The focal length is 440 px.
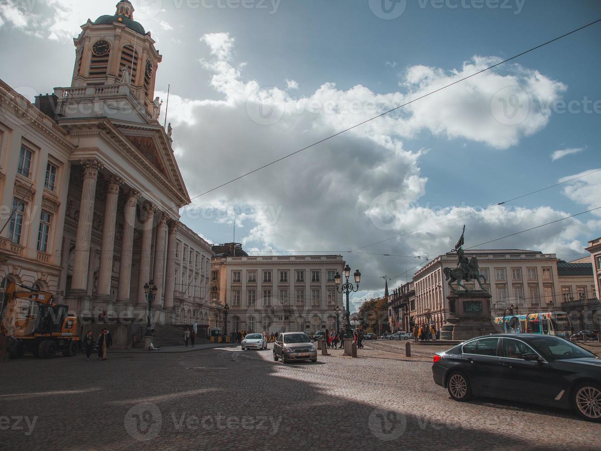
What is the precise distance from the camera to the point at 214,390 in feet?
34.6

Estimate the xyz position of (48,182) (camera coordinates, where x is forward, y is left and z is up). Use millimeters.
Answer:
(29508, 16884, 2838)

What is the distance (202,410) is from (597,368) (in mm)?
6589

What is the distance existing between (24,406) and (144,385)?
11.6 ft

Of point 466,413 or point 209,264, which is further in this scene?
point 209,264

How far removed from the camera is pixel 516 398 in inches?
316

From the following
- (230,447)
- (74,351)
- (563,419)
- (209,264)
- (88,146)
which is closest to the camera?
(230,447)

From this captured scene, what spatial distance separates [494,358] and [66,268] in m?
33.8

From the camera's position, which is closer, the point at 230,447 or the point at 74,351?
the point at 230,447

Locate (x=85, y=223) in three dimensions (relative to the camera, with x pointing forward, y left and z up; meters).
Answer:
(30.15, 14.67, 0.10)

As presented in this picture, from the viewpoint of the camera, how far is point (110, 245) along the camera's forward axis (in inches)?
1280

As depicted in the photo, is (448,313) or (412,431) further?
(448,313)

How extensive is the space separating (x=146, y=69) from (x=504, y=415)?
51052 millimetres

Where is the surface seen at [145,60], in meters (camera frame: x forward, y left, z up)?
(49.06, 17.15, 18.28)

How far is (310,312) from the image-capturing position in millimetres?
79951

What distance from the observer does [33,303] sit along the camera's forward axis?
22.0 m

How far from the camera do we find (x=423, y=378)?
511 inches

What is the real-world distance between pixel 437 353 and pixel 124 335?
27099 millimetres

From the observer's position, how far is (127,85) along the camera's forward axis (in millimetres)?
40845

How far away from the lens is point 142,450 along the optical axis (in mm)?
5461

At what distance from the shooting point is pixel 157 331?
3694cm

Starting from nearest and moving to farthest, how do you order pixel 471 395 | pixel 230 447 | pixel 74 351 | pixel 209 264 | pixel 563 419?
pixel 230 447
pixel 563 419
pixel 471 395
pixel 74 351
pixel 209 264

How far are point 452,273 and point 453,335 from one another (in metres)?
4.68
